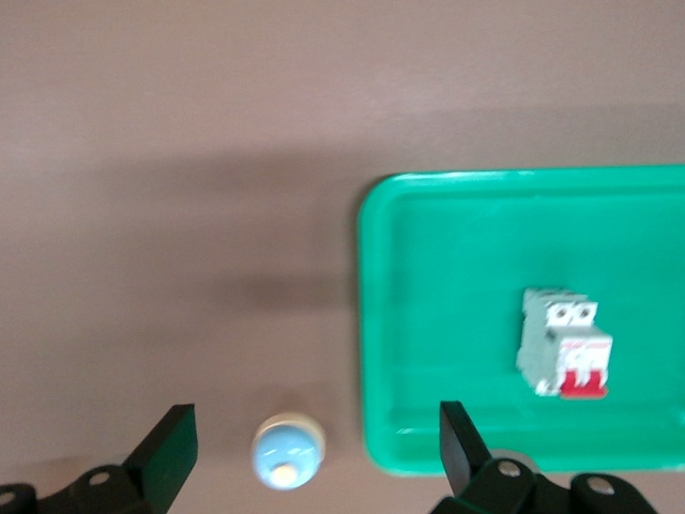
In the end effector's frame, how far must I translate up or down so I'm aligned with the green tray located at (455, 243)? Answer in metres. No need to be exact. 0.05 m up
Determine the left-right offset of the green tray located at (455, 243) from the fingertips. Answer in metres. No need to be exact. 0.10 m to the right
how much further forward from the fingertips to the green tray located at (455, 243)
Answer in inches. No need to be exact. 7 in
